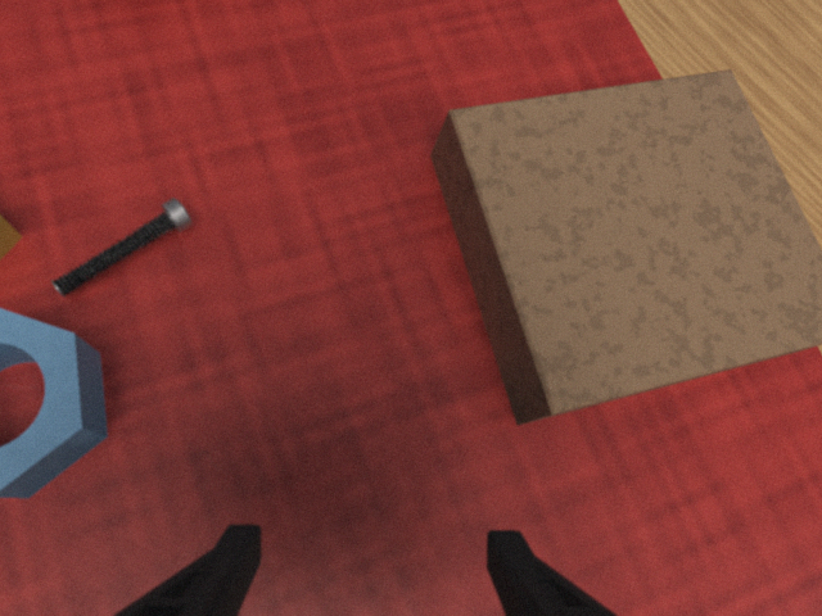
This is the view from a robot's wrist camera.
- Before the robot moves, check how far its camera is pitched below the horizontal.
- approximately 69°
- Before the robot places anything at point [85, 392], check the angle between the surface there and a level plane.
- approximately 89°
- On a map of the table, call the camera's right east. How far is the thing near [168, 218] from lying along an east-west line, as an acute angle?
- approximately 41°
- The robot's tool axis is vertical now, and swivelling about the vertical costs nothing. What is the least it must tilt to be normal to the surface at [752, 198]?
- approximately 0°
